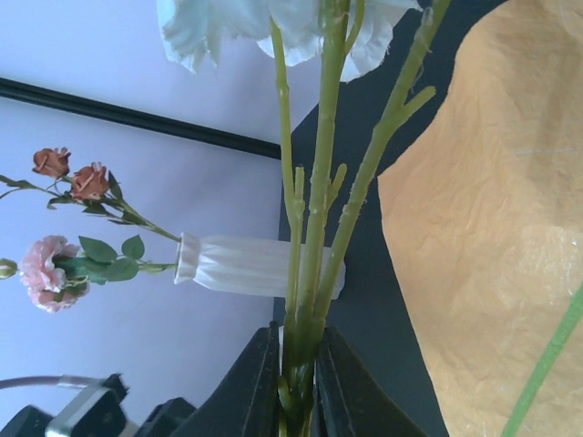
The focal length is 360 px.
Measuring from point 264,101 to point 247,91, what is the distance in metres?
0.04

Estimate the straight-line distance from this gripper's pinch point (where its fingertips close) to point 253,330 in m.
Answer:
0.77

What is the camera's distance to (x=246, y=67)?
64.2 centimetres

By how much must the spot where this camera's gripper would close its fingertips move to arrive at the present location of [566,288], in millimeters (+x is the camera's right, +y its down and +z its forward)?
(193, 15, 152)

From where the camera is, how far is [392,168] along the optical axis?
1.506ft

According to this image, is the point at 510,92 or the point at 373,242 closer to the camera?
the point at 510,92

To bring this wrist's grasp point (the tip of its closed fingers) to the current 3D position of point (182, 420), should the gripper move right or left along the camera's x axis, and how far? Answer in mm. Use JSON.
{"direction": "left", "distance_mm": 90}

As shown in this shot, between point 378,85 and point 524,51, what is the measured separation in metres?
0.26

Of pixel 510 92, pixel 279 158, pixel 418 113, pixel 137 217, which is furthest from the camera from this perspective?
pixel 279 158

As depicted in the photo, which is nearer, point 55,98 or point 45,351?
point 45,351

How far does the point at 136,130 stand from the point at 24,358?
1.684ft

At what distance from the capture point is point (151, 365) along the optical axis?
0.73 m

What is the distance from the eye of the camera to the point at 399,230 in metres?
0.41

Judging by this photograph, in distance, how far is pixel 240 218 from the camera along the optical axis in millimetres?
875

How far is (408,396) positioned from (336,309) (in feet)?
0.60

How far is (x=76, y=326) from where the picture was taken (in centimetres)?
69.6

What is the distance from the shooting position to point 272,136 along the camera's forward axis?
34.95 inches

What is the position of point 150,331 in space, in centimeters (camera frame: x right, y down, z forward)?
(-28.8, 23.6, 74.6)

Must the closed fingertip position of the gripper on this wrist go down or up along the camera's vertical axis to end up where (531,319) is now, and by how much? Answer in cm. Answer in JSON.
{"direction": "down", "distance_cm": 4.2}

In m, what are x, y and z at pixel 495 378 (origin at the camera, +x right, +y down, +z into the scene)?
(0.169, 0.129, 0.287)

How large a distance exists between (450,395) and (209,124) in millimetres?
739

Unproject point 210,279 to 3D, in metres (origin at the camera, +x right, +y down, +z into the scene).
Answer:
(-0.101, 0.079, 0.468)

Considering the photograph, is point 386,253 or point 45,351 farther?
point 45,351

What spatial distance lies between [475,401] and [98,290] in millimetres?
693

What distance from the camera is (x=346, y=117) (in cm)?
60.6

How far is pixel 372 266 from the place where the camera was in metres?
0.47

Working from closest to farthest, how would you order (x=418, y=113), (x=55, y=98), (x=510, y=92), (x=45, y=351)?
(x=510, y=92) < (x=418, y=113) < (x=45, y=351) < (x=55, y=98)
